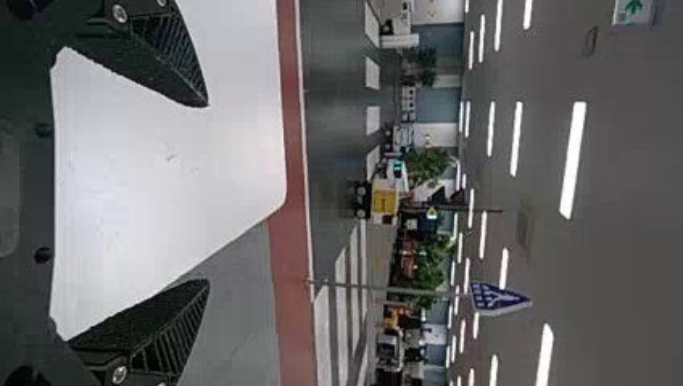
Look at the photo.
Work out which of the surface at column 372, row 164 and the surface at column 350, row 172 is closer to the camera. the surface at column 350, row 172
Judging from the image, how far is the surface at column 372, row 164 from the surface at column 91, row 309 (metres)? 7.40 meters
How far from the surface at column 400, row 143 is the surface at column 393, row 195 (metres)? 4.37 meters
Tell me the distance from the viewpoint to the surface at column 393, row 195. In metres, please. 5.55 meters
